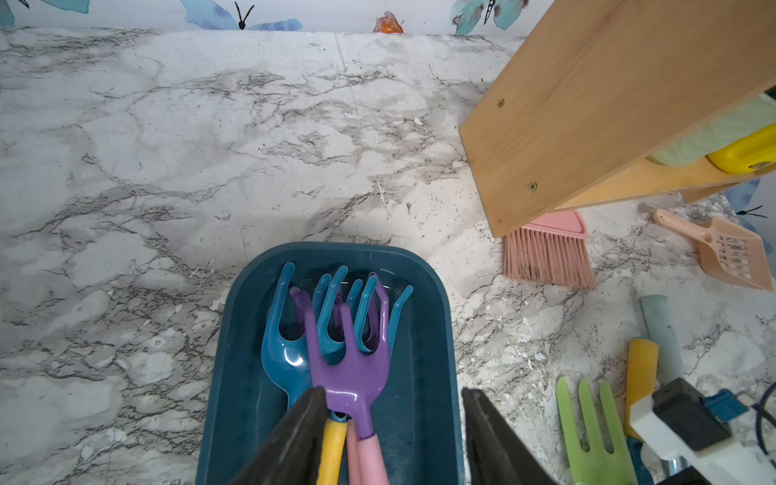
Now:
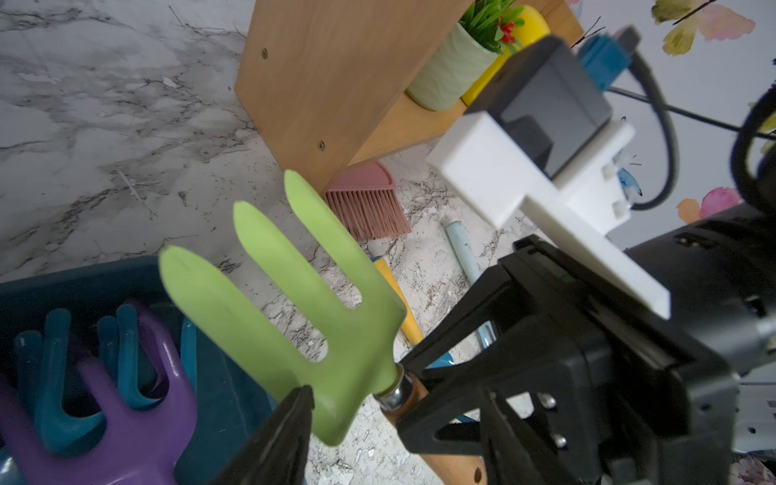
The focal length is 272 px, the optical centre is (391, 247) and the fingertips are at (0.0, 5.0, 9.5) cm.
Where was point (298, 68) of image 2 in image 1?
[531, 117]
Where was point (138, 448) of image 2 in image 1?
[357, 379]
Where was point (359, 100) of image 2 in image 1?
[595, 152]
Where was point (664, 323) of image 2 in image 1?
out of view
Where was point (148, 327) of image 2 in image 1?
[378, 297]
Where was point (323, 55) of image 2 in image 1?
[566, 108]
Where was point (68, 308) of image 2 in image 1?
[347, 267]
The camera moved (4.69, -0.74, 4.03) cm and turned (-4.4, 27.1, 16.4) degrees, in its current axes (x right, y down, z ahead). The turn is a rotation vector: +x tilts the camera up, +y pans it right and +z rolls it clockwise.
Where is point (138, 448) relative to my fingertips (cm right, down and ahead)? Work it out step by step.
Same point in image 1: (357, 379)
Lens distortion: small
With the camera's turn undone = (357, 379) rotated by (4.4, -27.1, -16.4) degrees = (257, 396)
Parallax in x = 257 − 138 = 119 px
Pixels from centre = 257 − 391 = -134 px
Depth = (focal length × move right − pixels from centre × move ahead) / parallax = (272 × 4.69 − (-134) × 4.03) / 119 = (1275.68 − (-540.02)) / 119 = 1815.7 / 119 = 15.3 cm
Right of the camera ≈ -14.3 cm
Down from the camera ≈ 10.6 cm
Offset = (right, down, depth) − fingertips = (-14.3, 10.6, 15.3) − (0.0, 5.0, 9.5) = (-14.3, 5.6, 5.8) cm
If I closed now, would that point be between the fingertips? no
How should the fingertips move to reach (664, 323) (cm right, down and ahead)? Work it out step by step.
Same point in image 1: out of view, so can't triangulate
Depth ≈ 8.0 cm
Right of the camera = (x − centre x) × depth / focal length = (664 − 391) × 8.0 / 272 = 8.0 cm
Down from the camera = (y − centre y) × depth / focal length = (323 − 247) × 8.0 / 272 = 2.2 cm
Offset = (right, down, depth) − fingertips = (8.0, 2.2, 8.0) − (0.0, 5.0, 9.5) = (8.0, -2.8, -1.5) cm
If I closed now, would that point be between the fingertips? no
